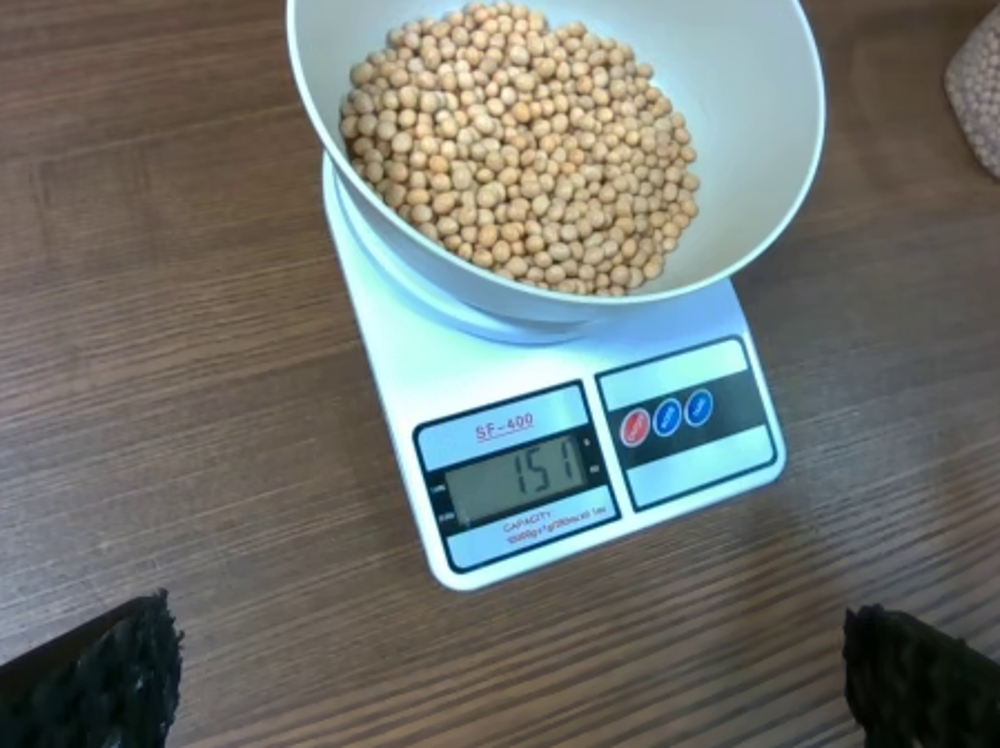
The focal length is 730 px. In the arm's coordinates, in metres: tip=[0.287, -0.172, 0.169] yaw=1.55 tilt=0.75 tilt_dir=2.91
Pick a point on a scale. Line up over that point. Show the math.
Scale: pixel (575, 432)
Where the gripper would land: (428, 608)
Gap right in the image ≈ 0.051 m
Gap up in the image ≈ 0.065 m
Image right, in the arm's axes = (cos(yaw), sin(yaw)) = (cos(1.55), sin(1.55)) = (0.021, 1.000)
Image up, in the arm's axes = (-sin(yaw), cos(yaw)) = (-1.000, 0.021)
Move = gap right * image right + gap up * image up = 0.051 * (0.021, 1.000) + 0.065 * (-1.000, 0.021) = (-0.064, 0.052) m
Target = tip + move = (0.287, -0.172) + (-0.064, 0.052) = (0.223, -0.120) m
Length of the move = sqrt((-0.064)^2 + 0.052^2) = 0.082 m
Lined up already (within 0.02 m)? 0.082 >= 0.02, so no
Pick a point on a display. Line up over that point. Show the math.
Display: pixel (511, 481)
Where the gripper would land: (428, 608)
Gap right in the image ≈ 0.026 m
Gap up in the image ≈ 0.046 m
Image right, in the arm's axes = (cos(yaw), sin(yaw)) = (cos(1.55), sin(1.55)) = (0.021, 1.000)
Image up, in the arm's axes = (-sin(yaw), cos(yaw)) = (-1.000, 0.021)
Move = gap right * image right + gap up * image up = 0.026 * (0.021, 1.000) + 0.046 * (-1.000, 0.021) = (-0.045, 0.027) m
Target = tip + move = (0.287, -0.172) + (-0.045, 0.027) = (0.242, -0.145) m
Length of the move = sqrt((-0.045)^2 + 0.027^2) = 0.052 m
Lined up already (within 0.02 m)? 0.052 >= 0.02, so no
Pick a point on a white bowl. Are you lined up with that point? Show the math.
White bowl: pixel (722, 38)
Where the gripper would land: (428, 608)
Gap right in the image ≈ 0.092 m
Gap up in the image ≈ 0.203 m
Image right, in the arm's axes = (cos(yaw), sin(yaw)) = (cos(1.55), sin(1.55)) = (0.021, 1.000)
Image up, in the arm's axes = (-sin(yaw), cos(yaw)) = (-1.000, 0.021)
Move = gap right * image right + gap up * image up = 0.092 * (0.021, 1.000) + 0.203 * (-1.000, 0.021) = (-0.201, 0.096) m
Target = tip + move = (0.287, -0.172) + (-0.201, 0.096) = (0.086, -0.076) m
Length of the move = sqrt((-0.201)^2 + 0.096^2) = 0.223 m
Lined up (within 0.02 m)? 0.223 >= 0.02, so no
